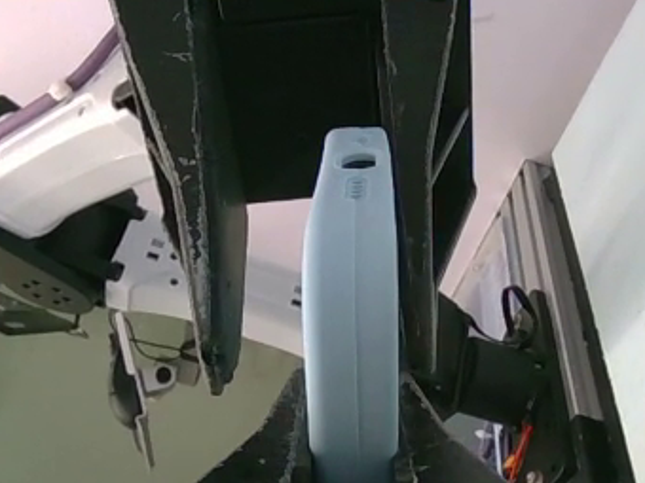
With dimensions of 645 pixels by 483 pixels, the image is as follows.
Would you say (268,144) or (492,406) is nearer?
(268,144)

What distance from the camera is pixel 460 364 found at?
0.557 metres

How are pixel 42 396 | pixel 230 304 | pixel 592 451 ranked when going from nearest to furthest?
pixel 230 304 → pixel 592 451 → pixel 42 396

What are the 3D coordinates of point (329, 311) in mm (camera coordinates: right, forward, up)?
(1, 101, -10)

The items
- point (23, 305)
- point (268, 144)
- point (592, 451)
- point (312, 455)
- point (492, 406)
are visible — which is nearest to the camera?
point (312, 455)

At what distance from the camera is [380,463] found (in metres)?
0.100

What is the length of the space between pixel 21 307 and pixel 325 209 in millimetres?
851

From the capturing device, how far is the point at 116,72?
390mm

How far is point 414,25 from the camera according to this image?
6.32 inches

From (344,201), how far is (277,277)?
43.2cm

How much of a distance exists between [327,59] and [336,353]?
0.357ft

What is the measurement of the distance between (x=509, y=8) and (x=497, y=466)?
428 mm

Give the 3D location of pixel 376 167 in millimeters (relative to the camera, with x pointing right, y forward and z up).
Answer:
(9, 121, 12)

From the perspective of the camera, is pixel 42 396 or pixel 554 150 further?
pixel 42 396

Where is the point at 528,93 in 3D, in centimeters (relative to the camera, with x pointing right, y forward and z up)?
(21.2, 76.5, 15.2)

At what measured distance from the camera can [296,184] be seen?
0.205 metres

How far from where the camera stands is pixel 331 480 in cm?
9.9

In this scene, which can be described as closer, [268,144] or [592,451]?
[268,144]

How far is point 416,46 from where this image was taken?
160mm

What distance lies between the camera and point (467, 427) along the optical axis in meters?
0.680

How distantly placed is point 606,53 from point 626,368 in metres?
0.381

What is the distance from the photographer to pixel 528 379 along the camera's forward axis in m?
0.561
